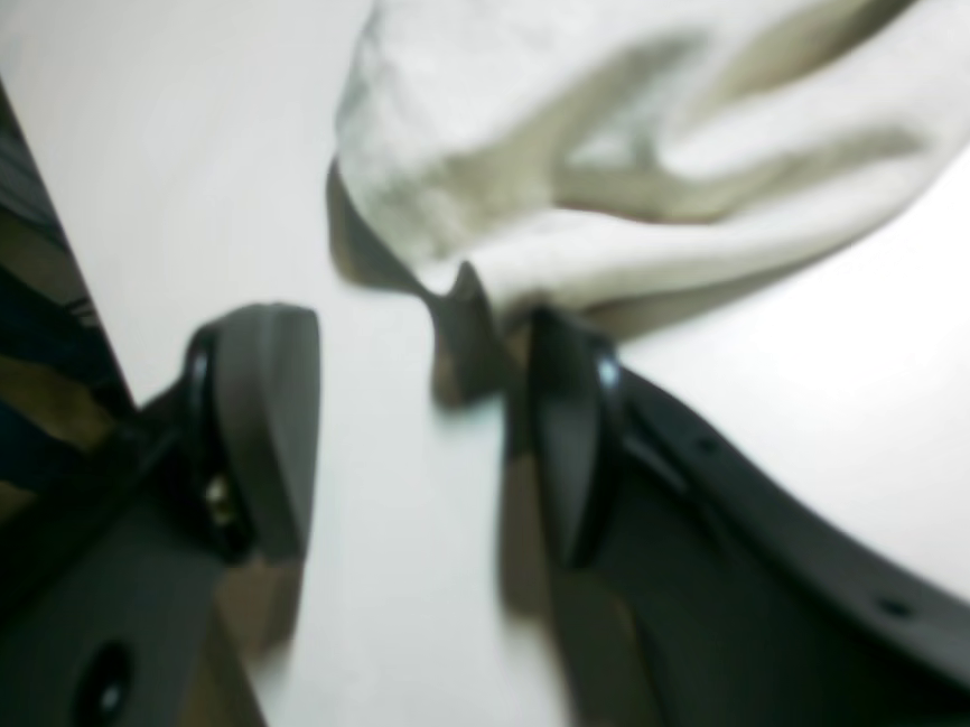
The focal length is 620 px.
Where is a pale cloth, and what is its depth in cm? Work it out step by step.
Location: (617, 147)
Edges: (338, 157), (952, 157)
Apparent size = 952 − 338 = 614 px
Physical size ≈ 12.4 cm
Depth = focal length × physical size ÷ apparent size = 620 × 12.4 ÷ 614 = 12.5 cm
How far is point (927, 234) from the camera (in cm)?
11.3
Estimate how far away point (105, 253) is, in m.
0.188
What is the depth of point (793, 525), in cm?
6.2
